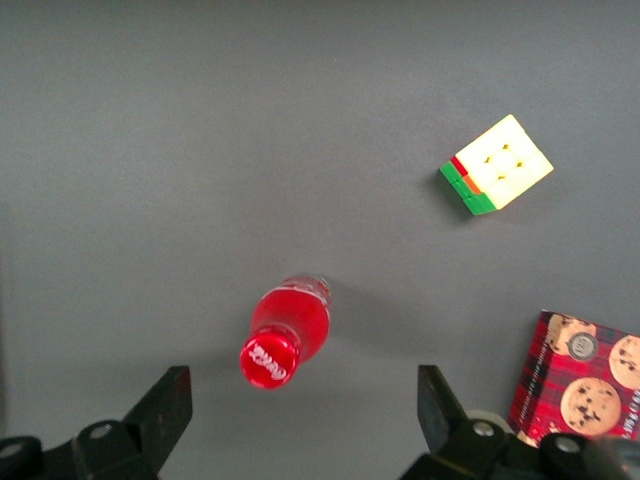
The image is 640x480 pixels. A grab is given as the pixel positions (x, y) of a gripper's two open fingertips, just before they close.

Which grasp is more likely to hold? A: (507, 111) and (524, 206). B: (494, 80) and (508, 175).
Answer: A

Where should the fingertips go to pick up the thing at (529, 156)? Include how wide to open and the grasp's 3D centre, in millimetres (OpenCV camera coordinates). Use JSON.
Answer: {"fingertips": [[459, 138], [519, 200]], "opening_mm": 75, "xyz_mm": [142, -61, 332]}

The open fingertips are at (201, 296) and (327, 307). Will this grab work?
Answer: No

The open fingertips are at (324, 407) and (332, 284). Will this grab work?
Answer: No

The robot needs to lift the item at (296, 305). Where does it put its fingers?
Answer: [[245, 310], [323, 357]]

